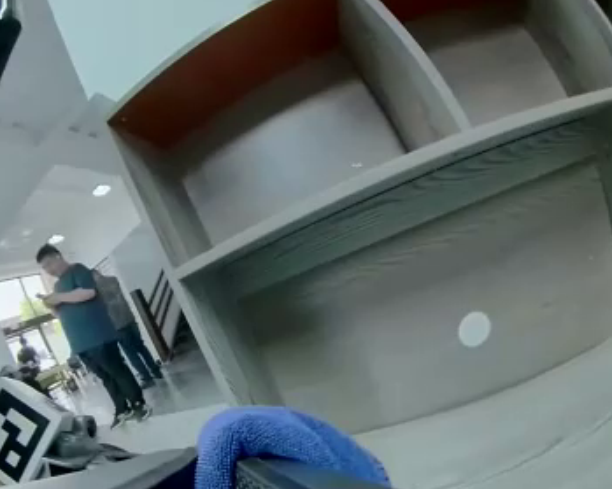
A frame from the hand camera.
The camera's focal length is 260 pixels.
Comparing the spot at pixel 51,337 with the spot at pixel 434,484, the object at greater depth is the spot at pixel 51,337.
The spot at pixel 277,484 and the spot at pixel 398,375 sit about 364 millimeters from each other.
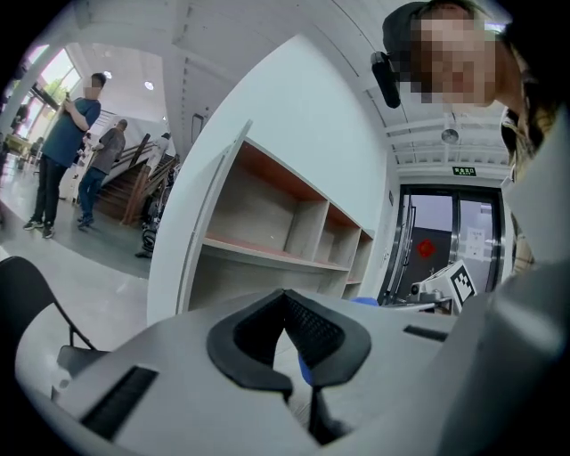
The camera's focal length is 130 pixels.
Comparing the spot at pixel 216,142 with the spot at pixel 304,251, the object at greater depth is the spot at pixel 304,251.
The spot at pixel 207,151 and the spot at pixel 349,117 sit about 953 millimeters from each other.
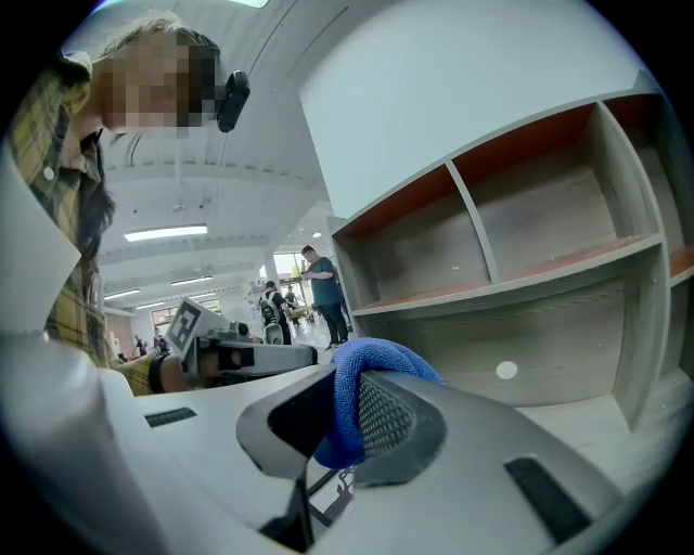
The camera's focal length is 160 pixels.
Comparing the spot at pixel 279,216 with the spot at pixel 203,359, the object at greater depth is the spot at pixel 279,216.
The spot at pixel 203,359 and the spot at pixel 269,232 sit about 3623 millimeters from each other.
